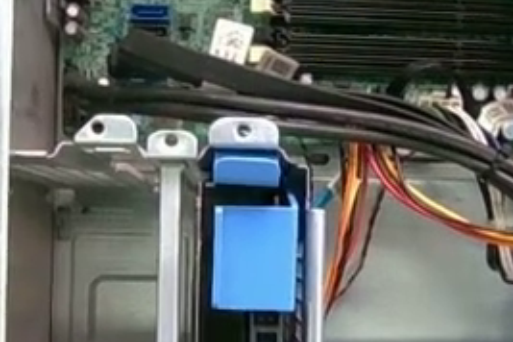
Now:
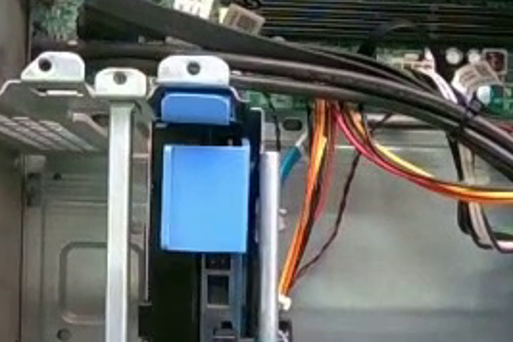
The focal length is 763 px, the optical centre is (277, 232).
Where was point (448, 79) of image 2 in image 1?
[475, 117]
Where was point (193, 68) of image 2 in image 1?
[243, 130]
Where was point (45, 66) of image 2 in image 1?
[97, 128]
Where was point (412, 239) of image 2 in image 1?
[436, 270]
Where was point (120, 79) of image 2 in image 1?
[171, 141]
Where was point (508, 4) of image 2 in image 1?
out of view
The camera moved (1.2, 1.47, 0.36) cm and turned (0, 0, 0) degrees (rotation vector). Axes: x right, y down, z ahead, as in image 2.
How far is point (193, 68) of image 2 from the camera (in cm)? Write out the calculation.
Match in image 1: (243, 130)
Lens distortion: small
With the camera's turn undone = (243, 130) rotated by (0, 0, 0) degrees = (243, 130)
Parallax in y = 130 - 68 = 62 px
Pixels from centre = 130 - 232 = -102 px
Depth = (focal length · move down - pixels from centre · move ahead) / parallax = (763 · 1.47 - (-102) · 0.36) / 62 = (1121.61 - (-36.72)) / 62 = 1158.33 / 62 = 18.7 cm
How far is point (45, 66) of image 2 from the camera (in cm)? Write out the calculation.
Match in image 1: (97, 128)
Lens distortion: small
With the camera's turn undone = (97, 128) rotated by (0, 0, 0) degrees = (97, 128)
Parallax in y = 128 - 66 = 62 px
Pixels from centre = 128 - 232 = -104 px
Depth = (focal length · move down - pixels from centre · move ahead) / parallax = (763 · 1.47 - (-104) · 0.36) / 62 = (1121.61 - (-37.44)) / 62 = 1159.05 / 62 = 18.7 cm
